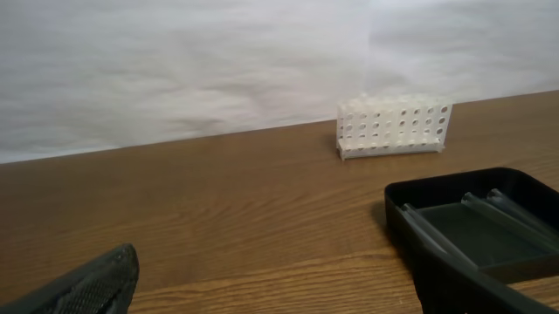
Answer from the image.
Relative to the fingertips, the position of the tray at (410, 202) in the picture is higher.
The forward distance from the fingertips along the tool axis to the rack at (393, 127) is 39.0 cm.
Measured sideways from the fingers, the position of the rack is 17.8 cm right.
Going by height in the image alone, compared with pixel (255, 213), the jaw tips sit lower.
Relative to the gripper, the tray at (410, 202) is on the right.
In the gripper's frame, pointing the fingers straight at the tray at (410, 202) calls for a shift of 16.0 cm right and 13.8 cm down.
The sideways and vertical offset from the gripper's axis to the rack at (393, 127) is 17.8 cm right and 9.4 cm down.
